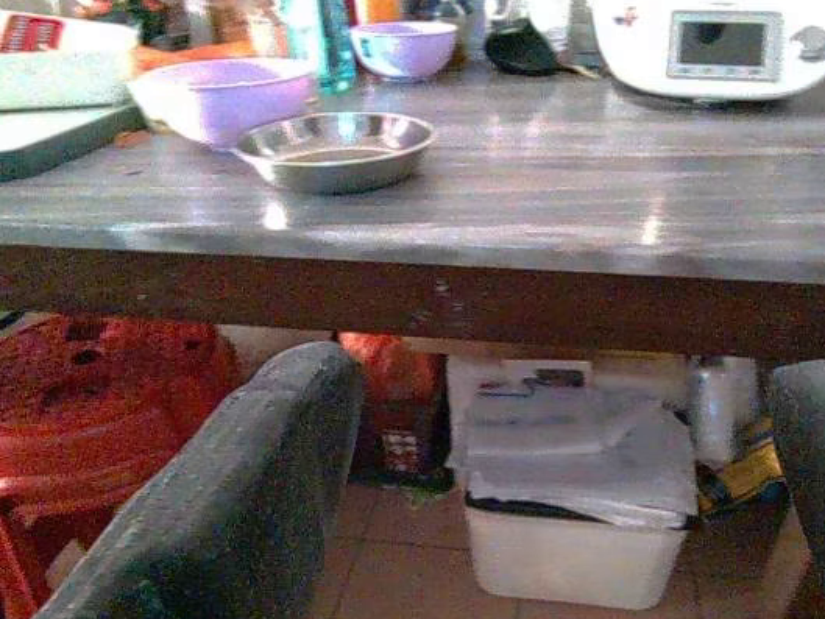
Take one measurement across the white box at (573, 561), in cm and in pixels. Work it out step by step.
Physical size: about 29.2 cm
Endpoints: (471, 550), (671, 572)
Apparent size = sqrt((671 - 471)^2 + (572 - 550)^2) = 201 px
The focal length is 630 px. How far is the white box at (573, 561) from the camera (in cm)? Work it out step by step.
Depth = focal length * physical size / apparent size = 630 * 29.2 / 201 = 91.5 cm
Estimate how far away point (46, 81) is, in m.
0.601
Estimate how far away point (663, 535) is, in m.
0.850
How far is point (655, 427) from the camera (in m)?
0.945
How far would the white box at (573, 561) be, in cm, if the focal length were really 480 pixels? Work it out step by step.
Depth = focal length * physical size / apparent size = 480 * 29.2 / 201 = 69.7 cm
